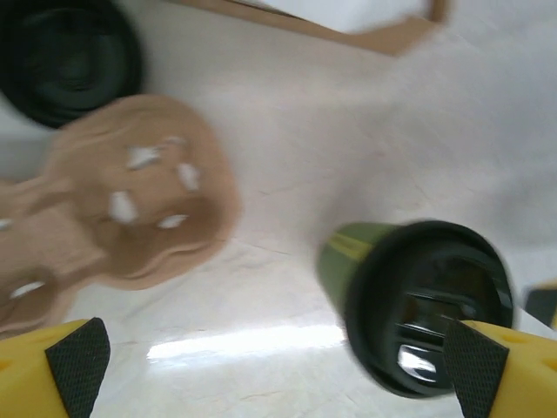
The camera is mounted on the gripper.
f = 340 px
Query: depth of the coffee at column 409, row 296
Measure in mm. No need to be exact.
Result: Around 151 millimeters
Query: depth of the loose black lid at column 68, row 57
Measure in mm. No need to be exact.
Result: Around 214 millimeters
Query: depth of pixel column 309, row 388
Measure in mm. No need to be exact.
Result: Around 279 millimeters
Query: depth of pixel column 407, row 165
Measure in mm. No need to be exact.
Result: Around 274 millimeters
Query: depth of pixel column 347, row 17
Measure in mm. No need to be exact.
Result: Around 190 millimeters
